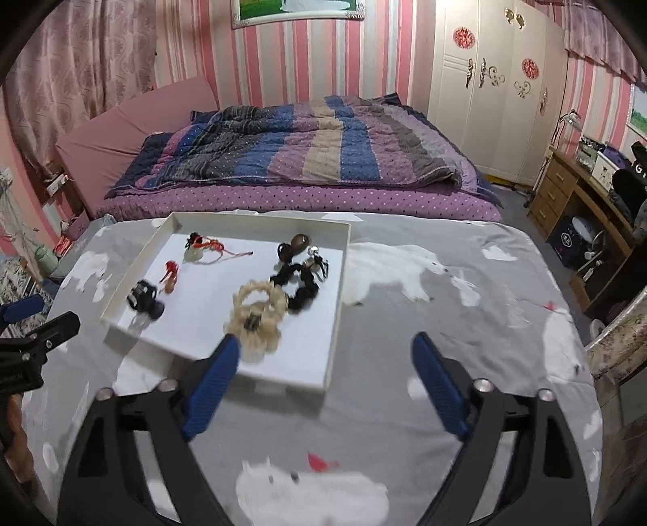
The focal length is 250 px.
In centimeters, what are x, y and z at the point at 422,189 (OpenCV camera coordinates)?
(41.9, -32.2, 96.4)

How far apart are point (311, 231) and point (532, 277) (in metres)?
0.40

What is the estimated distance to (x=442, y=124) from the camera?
5.953 feet

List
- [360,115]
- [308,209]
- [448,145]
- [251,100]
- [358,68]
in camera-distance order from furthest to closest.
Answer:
[251,100], [358,68], [360,115], [448,145], [308,209]

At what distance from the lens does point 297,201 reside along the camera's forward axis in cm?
96.6

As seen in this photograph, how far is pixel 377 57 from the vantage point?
1.84 metres

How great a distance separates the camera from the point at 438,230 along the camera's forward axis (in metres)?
0.41

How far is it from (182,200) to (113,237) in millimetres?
672

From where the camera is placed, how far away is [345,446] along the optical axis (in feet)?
0.65

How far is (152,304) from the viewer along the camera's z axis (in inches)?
11.22

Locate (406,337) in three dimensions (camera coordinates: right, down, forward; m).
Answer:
(0.099, 0.086, 0.280)

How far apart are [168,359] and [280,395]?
0.496 ft

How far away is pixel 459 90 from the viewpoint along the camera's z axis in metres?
1.53

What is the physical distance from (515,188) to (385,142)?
204.7 cm

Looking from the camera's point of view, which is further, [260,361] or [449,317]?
[449,317]

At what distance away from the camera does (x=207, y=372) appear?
83 millimetres

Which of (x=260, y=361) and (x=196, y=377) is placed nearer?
(x=196, y=377)

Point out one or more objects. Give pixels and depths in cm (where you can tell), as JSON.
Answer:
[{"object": "table cloth", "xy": [464, 303], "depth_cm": 30.6}, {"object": "white wardrobe", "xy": [496, 81]}]
